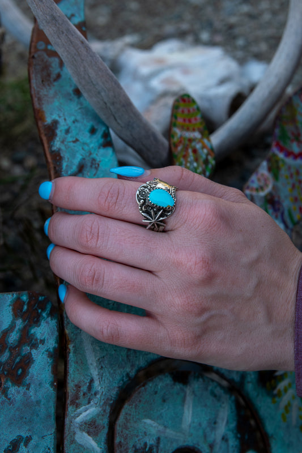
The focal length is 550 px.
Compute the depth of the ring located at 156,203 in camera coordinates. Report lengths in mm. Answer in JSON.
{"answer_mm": 306}
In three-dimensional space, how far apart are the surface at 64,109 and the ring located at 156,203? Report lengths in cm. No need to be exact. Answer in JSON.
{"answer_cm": 11}
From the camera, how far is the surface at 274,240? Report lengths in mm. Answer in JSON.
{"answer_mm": 335}
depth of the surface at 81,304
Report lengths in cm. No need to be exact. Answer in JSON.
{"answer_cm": 32}
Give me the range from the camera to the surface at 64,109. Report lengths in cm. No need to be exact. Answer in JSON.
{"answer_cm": 37}
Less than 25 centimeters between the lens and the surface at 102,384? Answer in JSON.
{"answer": false}
